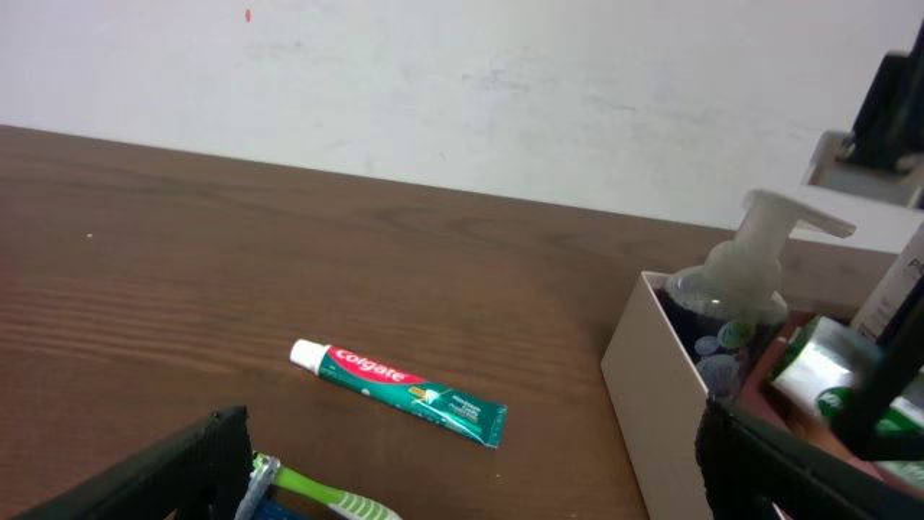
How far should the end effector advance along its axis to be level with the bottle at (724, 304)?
17.4 cm more.
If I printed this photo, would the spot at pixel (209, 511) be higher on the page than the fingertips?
No.
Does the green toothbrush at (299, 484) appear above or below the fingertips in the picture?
In the picture, the green toothbrush at (299, 484) is below the fingertips.
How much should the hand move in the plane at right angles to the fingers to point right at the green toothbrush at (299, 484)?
It needs 8.6 cm to the left and 13.9 cm down.
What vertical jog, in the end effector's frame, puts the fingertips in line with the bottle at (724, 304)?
The TCP, moving up or down in the gripper's own frame to center on the bottle at (724, 304), needs to go 7.6 cm down.
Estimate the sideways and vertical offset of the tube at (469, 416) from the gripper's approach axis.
In the gripper frame, pointing the fingers straight at the tube at (469, 416) calls for a shift of 0.3 cm to the right and 14.7 cm down.
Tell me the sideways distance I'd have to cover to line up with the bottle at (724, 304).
Just about 15.8 cm to the right.
